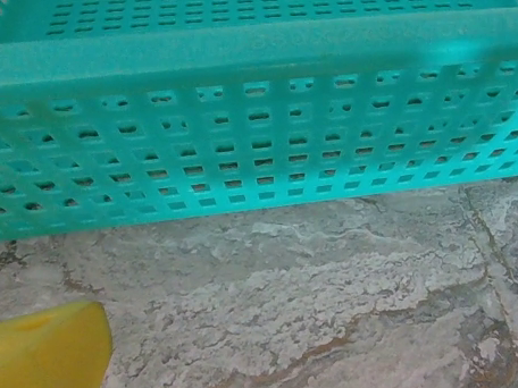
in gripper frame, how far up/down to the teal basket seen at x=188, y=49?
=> The up/down offset of the teal basket seen at x=188, y=49 from the tool axis, in the tool frame, is 55 mm up.
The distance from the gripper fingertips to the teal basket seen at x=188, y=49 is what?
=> About 61 mm from the teal basket seen at x=188, y=49.
